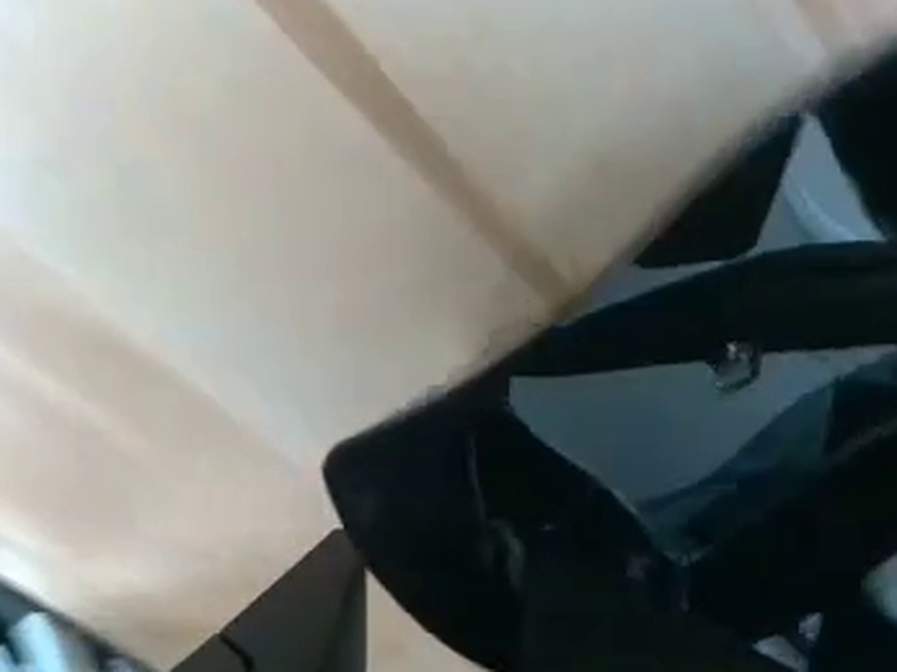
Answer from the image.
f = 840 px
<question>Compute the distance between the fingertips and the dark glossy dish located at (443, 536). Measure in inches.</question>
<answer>0.6</answer>
